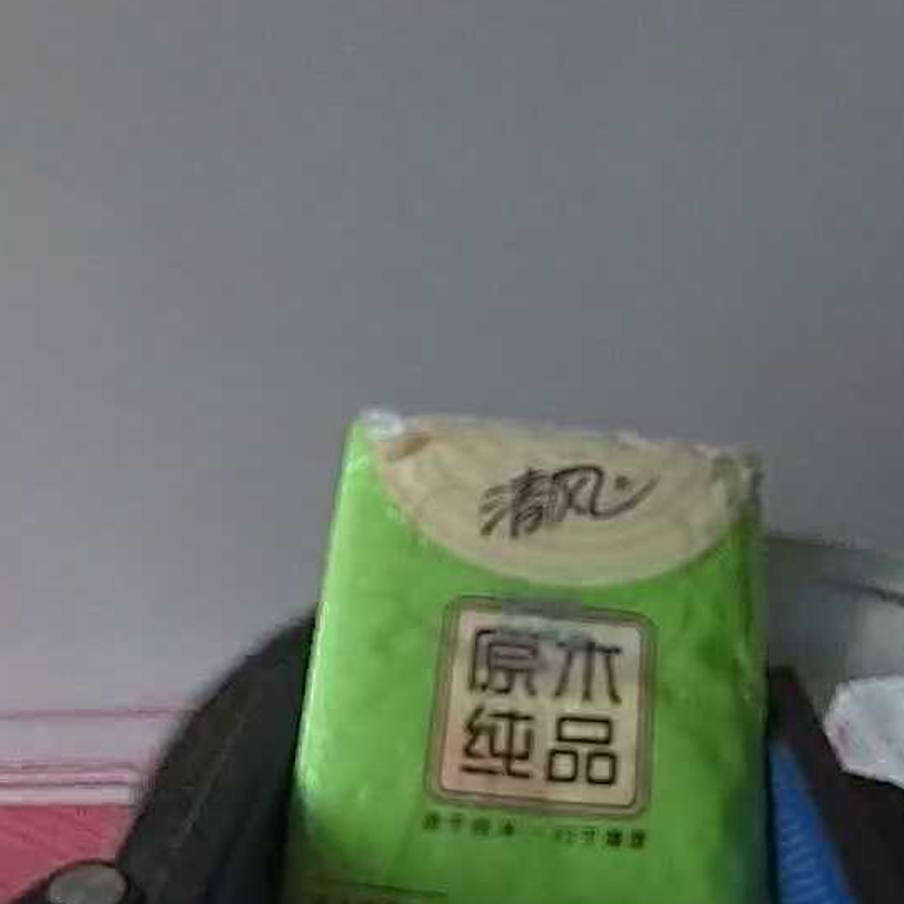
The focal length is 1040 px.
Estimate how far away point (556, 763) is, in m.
0.094
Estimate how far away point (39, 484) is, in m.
0.321
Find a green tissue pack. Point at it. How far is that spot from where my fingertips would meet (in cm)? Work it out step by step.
Where the fingertips would meet: pixel (532, 682), depth ≈ 13.1 cm
Green tissue pack: pixel (532, 789), depth ≈ 9.2 cm
Ahead = object depth - fingertip depth = 9.2 - 13.1 = -3.9 cm
Right of the fingertips ≈ 0.0 cm
Down from the fingertips ≈ 0.0 cm
Straight-line distance = √(ahead² + right² + down²) = √((-3.9)² + 0.0² + 0.0²) = 3.9 cm
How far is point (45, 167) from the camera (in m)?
0.281
